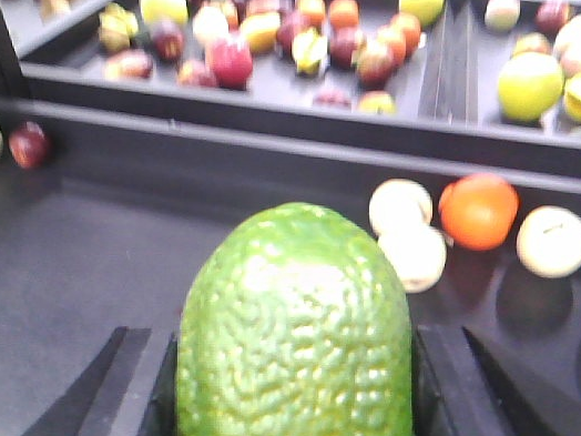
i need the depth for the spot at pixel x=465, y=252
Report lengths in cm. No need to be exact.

72 cm.

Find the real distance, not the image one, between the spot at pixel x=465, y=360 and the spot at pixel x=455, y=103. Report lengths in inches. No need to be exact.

37 in.

